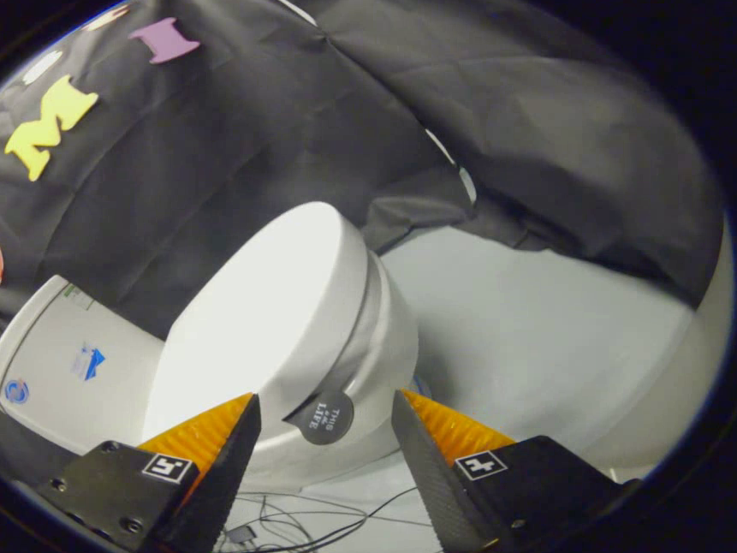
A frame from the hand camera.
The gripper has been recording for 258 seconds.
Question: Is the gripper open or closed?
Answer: Open

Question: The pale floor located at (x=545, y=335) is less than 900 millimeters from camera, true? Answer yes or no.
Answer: yes

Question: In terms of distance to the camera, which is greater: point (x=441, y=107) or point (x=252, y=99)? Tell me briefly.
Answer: Between point (x=441, y=107) and point (x=252, y=99), the more distant from the lens is point (x=252, y=99).

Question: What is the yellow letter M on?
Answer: The yellow letter M is on the black sheet.

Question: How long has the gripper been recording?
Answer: It has been recording for 258 seconds.

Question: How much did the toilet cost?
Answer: Can't tell from the photo.

